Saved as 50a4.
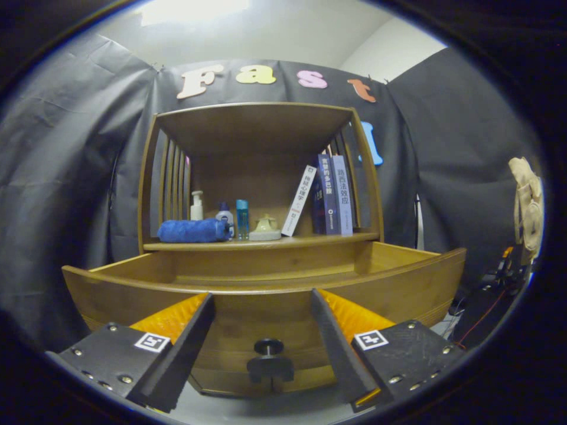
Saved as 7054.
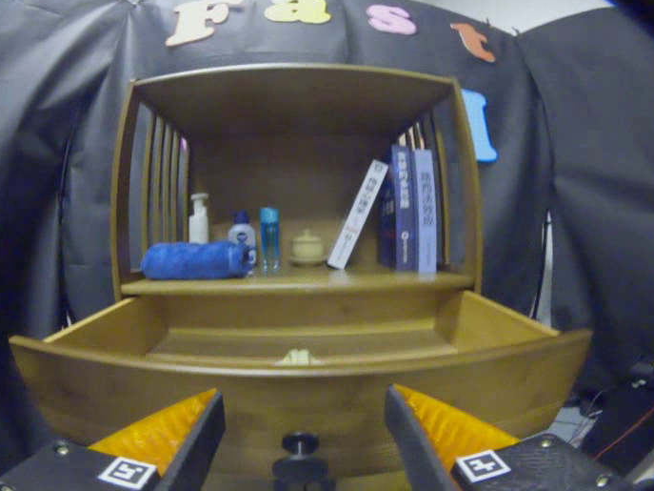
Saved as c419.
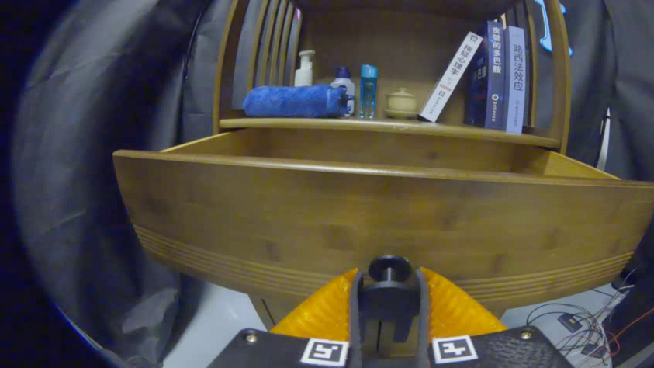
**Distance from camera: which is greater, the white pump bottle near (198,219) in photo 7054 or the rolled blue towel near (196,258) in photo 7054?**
The white pump bottle.

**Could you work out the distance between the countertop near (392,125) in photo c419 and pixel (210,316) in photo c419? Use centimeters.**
63.9 centimetres.

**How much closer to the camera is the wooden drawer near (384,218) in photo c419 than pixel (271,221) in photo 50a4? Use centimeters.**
46.1 centimetres.

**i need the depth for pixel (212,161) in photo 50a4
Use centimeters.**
73.1 centimetres.

